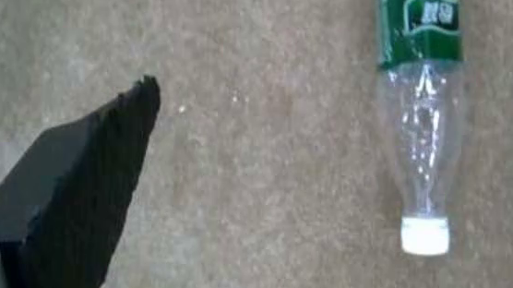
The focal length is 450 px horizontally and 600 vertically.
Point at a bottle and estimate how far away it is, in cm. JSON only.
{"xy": [422, 97], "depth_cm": 30.9}
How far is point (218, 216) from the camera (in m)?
0.366
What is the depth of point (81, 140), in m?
0.090
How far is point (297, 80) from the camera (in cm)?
37.3
